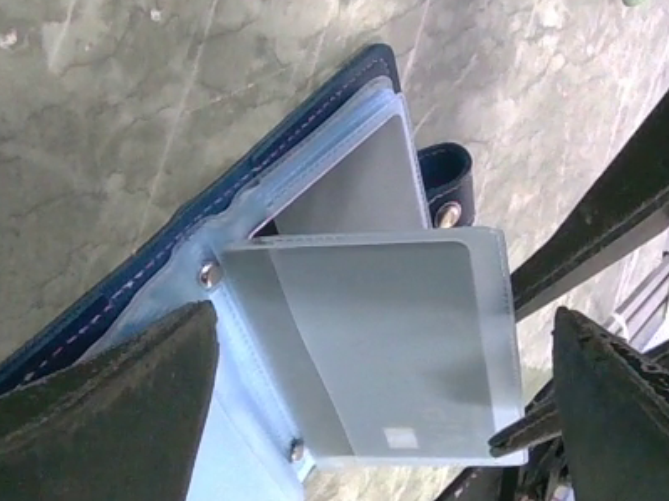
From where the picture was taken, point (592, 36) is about 13.0 inches away.
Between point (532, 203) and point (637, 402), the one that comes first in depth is point (637, 402).
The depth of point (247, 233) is 6.4 inches.
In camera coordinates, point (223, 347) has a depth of 6.7 inches.
